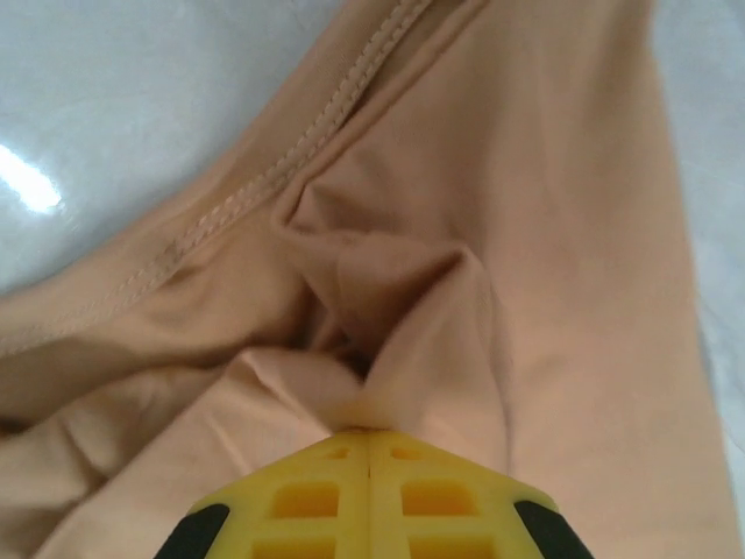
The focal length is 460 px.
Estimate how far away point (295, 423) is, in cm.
11.9
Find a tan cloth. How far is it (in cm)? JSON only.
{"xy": [559, 233], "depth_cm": 10.7}
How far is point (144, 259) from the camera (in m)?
0.095
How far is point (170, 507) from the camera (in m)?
0.124
